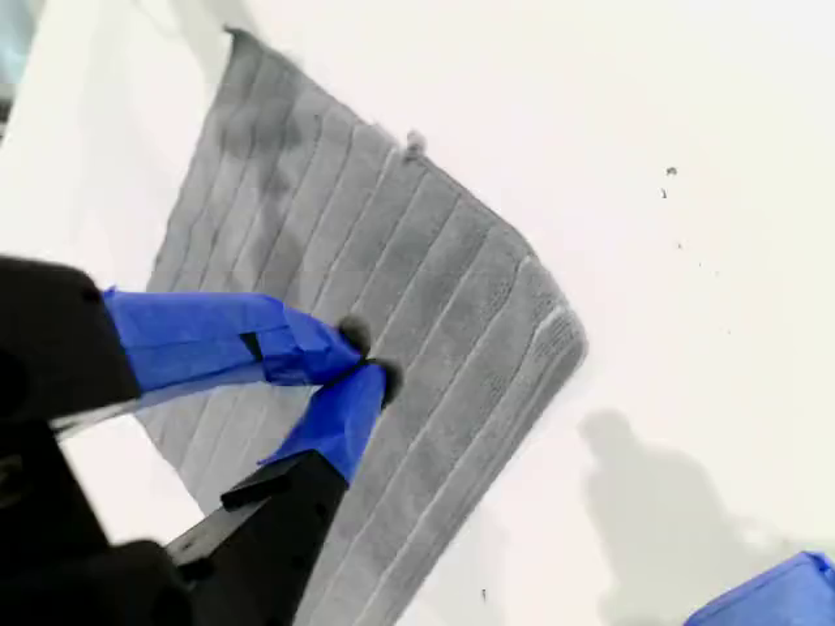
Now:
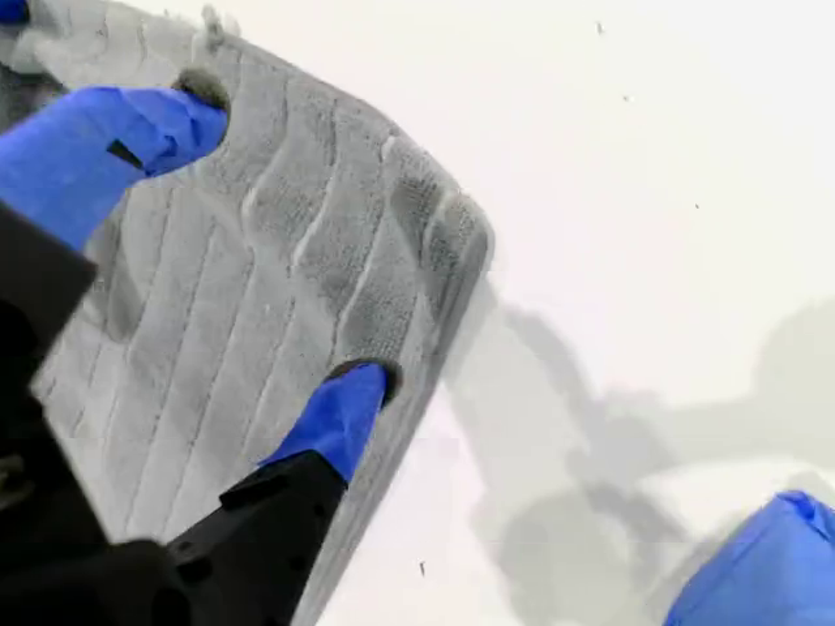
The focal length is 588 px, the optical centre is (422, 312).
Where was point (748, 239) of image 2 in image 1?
[766, 370]
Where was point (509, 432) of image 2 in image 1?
[559, 497]
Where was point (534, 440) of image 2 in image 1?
[579, 507]
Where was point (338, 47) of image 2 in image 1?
[465, 177]
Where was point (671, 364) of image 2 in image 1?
[697, 460]
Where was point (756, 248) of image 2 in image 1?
[771, 378]
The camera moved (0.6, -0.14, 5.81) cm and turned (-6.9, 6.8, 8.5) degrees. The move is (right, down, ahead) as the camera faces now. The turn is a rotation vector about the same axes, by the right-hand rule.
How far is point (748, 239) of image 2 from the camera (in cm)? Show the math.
Match in image 1: (766, 370)
Lens distortion: small
Without the rotation = (766, 370) rotated by (6.9, -6.8, -8.5) degrees = (678, 254)
Parallax in x = 678 − 748 = -70 px
Pixels from centre = 678 − 422 = 256 px
Depth = (focal length × move right − pixels from centre × move ahead) ÷ parallax = (588 × 0.6 − 256 × 5.81) ÷ (-70) = (352.8 − 1487.36) ÷ (-70) = -1134.56 ÷ (-70) = 16.2 cm
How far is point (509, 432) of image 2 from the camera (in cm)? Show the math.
Match in image 1: (559, 497)
Lens distortion: small
Without the rotation = (559, 497) rotated by (6.9, -6.8, -8.5) degrees = (504, 403)
Parallax in y = 403 − 432 = -29 px
Pixels from centre = 403 − 312 = 91 px
Depth = (focal length × move down − pixels from centre × move ahead) ÷ parallax = (588 × (-0.14) − 91 × 5.81) ÷ (-29) = (-82.32 − 528.71) ÷ (-29) = -611.03 ÷ (-29) = 21.1 cm
